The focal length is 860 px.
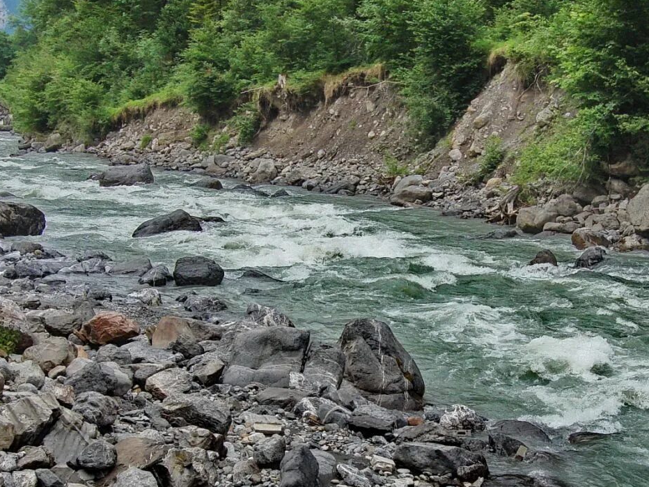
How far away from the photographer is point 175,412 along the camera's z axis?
899 centimetres

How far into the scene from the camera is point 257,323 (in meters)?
13.5

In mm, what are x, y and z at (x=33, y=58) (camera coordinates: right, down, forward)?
(-20465, -13120, 64540)

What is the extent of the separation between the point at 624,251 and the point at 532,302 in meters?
6.34

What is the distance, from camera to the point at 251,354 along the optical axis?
448 inches

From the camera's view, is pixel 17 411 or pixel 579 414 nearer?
pixel 17 411

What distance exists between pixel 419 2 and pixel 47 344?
27.6 metres

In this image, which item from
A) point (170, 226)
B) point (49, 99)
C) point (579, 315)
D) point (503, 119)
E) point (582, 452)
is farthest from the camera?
point (49, 99)

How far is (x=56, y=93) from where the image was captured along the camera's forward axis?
181ft

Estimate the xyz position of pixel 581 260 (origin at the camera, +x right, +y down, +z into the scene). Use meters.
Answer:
(5.79, 0.39, 18.94)

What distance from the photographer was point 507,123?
1197 inches

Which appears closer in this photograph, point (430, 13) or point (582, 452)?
point (582, 452)

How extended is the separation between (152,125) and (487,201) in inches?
1065

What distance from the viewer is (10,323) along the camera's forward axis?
10888 mm

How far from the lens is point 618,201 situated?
24.1 m

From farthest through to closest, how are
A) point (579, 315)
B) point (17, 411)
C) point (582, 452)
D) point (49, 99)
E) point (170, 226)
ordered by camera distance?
1. point (49, 99)
2. point (170, 226)
3. point (579, 315)
4. point (582, 452)
5. point (17, 411)

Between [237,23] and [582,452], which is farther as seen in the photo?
[237,23]

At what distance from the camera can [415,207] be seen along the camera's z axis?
29026 millimetres

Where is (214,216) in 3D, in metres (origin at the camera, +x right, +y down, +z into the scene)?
(-3.16, -0.78, 25.74)

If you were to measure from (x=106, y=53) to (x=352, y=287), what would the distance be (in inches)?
1760

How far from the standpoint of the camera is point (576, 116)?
88.3 feet

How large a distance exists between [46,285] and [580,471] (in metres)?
11.2

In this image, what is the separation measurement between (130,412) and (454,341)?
5.93 meters
